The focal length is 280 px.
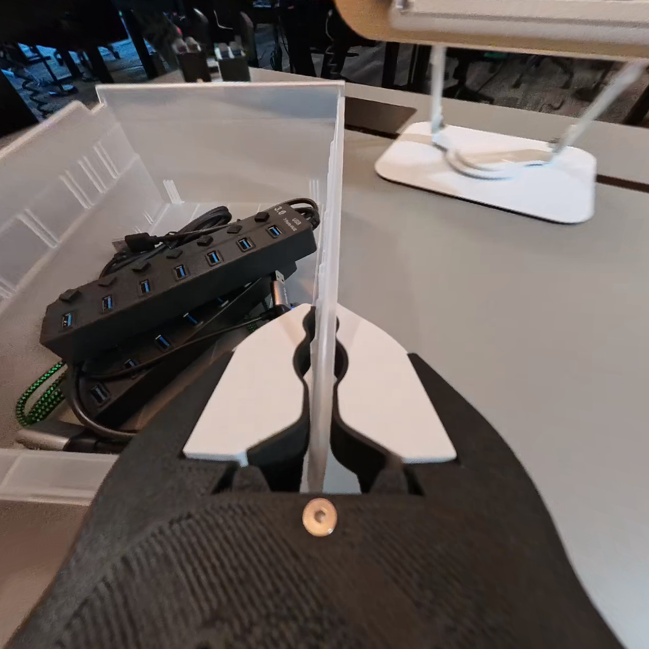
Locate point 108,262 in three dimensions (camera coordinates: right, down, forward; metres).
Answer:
(-0.180, -0.052, 0.232)

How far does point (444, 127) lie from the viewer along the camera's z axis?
0.356 m

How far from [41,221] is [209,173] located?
147 mm

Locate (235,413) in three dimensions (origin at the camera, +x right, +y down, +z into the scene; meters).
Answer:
(-0.024, 0.024, 0.074)

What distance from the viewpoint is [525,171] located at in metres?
0.326

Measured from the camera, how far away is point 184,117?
247 millimetres

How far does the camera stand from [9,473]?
11.5cm

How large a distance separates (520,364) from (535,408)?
0.031m

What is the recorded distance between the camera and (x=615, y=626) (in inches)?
4.89

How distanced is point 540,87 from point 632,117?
158.7 cm

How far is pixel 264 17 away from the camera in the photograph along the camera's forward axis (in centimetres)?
155.4

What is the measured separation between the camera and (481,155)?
333 millimetres

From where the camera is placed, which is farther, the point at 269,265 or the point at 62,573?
the point at 269,265

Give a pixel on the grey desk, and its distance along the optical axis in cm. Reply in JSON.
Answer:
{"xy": [494, 350], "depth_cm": 20.1}

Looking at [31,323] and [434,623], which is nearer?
[434,623]

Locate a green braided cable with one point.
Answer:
(43, 405)

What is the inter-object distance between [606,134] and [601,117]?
2.623 m

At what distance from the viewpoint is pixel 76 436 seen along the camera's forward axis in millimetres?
144

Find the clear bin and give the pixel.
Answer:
(218, 133)

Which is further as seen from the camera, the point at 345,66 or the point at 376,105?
the point at 345,66
